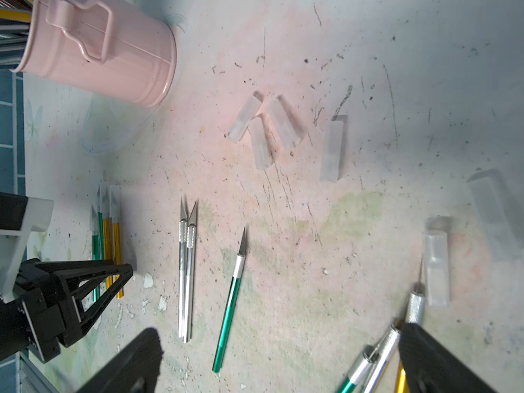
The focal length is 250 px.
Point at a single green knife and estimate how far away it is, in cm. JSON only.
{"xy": [230, 306], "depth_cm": 23.5}
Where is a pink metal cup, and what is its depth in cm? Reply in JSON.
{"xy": [106, 43], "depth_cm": 21.9}
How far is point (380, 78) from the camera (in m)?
0.168
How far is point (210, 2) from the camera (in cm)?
25.1
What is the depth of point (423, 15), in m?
0.155
